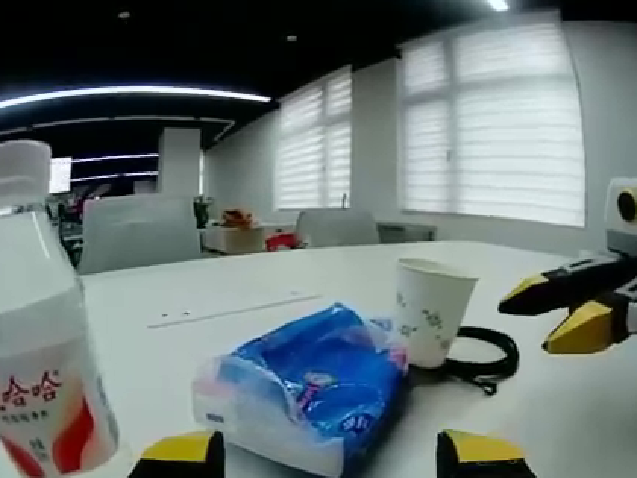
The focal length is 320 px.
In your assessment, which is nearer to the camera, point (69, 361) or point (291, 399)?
point (69, 361)

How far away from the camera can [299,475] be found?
15.0 centimetres

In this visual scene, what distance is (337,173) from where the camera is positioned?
11.919 feet

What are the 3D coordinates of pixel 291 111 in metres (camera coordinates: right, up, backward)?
(-0.390, 1.811, -4.297)

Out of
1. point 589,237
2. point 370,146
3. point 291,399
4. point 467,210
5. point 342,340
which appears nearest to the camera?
point 291,399

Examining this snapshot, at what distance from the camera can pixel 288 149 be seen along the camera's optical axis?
14.397ft

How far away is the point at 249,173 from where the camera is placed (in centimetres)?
531.1

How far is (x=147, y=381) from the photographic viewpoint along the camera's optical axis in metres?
0.248

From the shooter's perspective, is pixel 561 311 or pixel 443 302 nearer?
pixel 443 302

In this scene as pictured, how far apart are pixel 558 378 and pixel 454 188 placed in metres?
2.520

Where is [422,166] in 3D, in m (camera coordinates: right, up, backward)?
(0.922, 0.679, -2.757)

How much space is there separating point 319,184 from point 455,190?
1802 mm

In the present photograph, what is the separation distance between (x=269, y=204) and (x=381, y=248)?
3753 mm

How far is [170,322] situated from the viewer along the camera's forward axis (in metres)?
0.406

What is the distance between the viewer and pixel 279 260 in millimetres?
943

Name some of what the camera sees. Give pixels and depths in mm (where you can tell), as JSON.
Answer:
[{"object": "blue tissue pack", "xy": [302, 390], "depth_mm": 157}, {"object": "red label", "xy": [70, 436]}, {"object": "black cable", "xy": [484, 355]}, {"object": "paper cup", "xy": [431, 311], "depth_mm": 239}]

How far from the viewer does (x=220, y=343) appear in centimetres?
34.4

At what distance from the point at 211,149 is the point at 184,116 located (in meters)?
1.356
